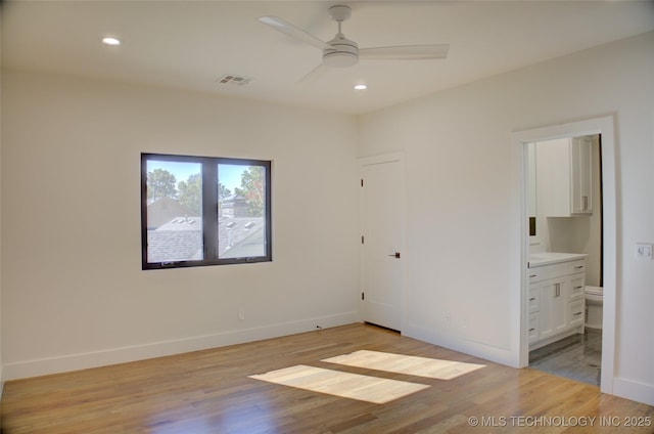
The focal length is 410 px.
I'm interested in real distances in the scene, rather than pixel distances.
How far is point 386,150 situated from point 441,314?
214 cm

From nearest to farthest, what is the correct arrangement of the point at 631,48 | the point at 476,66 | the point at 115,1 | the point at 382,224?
the point at 115,1, the point at 631,48, the point at 476,66, the point at 382,224

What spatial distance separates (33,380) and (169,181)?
2.21m

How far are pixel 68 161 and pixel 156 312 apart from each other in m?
1.73

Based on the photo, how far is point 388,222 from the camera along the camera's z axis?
17.5ft

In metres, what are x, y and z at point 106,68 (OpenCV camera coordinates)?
(-2.01, -1.36, 3.75)

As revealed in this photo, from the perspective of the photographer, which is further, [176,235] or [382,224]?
[382,224]

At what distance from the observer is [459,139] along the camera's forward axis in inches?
175

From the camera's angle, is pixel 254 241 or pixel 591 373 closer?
pixel 591 373

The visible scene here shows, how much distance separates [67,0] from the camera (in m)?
2.55

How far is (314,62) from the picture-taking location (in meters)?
3.69

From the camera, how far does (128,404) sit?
319 centimetres

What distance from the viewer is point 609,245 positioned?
3.28m

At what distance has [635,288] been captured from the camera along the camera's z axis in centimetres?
317

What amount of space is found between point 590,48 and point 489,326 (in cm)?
266

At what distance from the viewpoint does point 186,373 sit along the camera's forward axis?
3.85 meters

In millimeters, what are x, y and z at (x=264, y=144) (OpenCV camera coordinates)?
(-770, -883, 5031)

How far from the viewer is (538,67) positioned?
3.75 m

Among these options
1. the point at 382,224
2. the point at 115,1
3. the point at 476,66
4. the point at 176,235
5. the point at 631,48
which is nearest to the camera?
the point at 115,1

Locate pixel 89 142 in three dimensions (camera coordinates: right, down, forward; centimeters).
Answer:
(-233, -73, 403)

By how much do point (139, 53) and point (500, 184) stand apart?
11.5ft

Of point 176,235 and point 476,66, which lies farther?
point 176,235

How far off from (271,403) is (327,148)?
3362 mm
